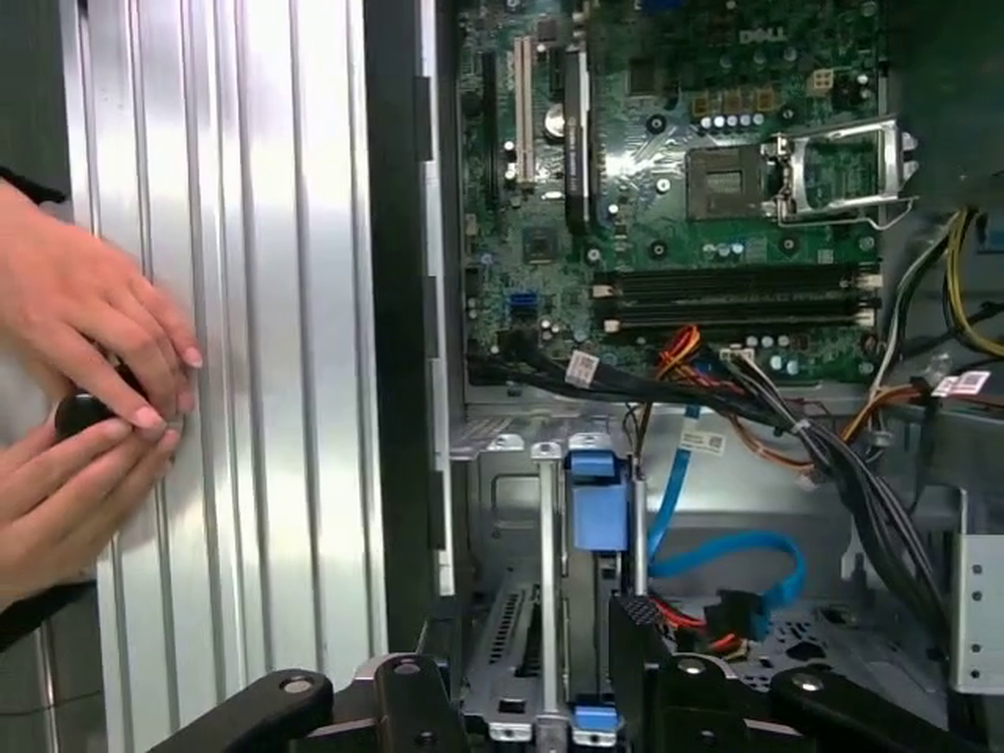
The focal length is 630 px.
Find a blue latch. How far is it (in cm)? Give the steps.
Position in the image: (598, 471)
Endpoints: (598, 451), (598, 551)
Apparent span = 551 − 451 = 100 px
True span ≈ 4.1 cm
Depth = focal length × true span ÷ apparent span = 630 × 4.1 ÷ 100 = 25.8 cm
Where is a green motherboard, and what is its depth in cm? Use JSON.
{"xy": [622, 121], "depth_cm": 37.3}
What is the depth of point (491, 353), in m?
0.380
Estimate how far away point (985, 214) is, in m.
0.353
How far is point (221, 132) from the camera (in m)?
0.427
